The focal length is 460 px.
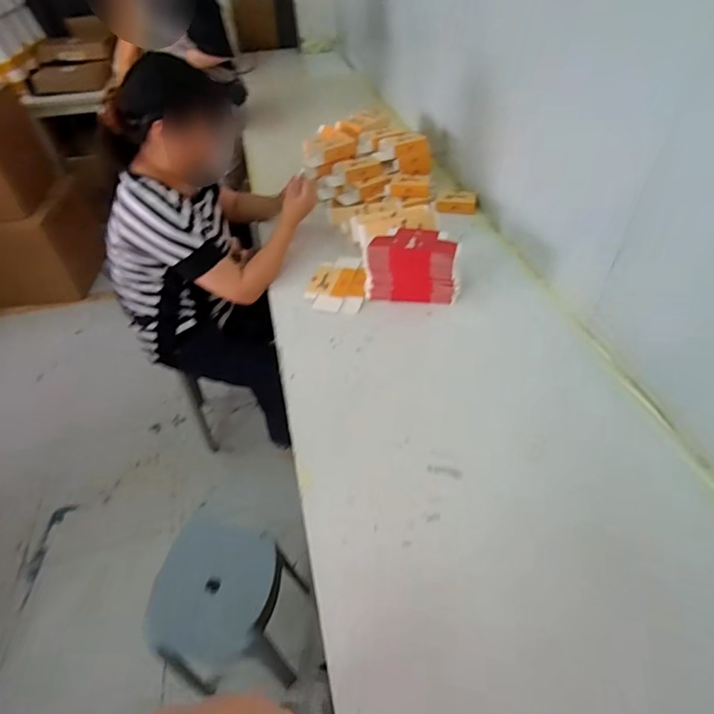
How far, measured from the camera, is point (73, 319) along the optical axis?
226.8cm

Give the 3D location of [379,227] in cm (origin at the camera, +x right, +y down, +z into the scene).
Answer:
(6.2, -35.2, 122.3)

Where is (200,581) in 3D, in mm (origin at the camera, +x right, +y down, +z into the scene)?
(-331, 475, 1000)

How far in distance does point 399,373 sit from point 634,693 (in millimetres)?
626

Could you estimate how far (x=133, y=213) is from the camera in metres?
1.092

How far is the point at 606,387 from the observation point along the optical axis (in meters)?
0.853

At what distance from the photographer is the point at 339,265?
4.095 ft

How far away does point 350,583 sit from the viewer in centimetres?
69.4

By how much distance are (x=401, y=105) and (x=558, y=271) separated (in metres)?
1.186

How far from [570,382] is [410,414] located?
1.073 ft

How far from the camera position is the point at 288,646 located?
1.150 m

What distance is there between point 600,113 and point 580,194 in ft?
0.551

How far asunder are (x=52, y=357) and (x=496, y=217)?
203.7 cm

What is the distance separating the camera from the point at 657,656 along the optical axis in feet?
1.525

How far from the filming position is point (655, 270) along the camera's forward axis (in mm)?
837

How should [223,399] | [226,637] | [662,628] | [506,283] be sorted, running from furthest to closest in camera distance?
[223,399] > [506,283] > [226,637] > [662,628]

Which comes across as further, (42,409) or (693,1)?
(42,409)

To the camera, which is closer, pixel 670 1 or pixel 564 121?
pixel 670 1

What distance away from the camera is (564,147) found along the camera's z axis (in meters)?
1.062

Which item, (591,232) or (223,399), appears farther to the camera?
(223,399)

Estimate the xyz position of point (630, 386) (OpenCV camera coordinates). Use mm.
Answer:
(518, 55, 852)

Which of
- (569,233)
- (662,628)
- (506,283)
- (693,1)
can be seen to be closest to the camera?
(662,628)

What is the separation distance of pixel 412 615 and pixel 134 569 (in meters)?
1.229
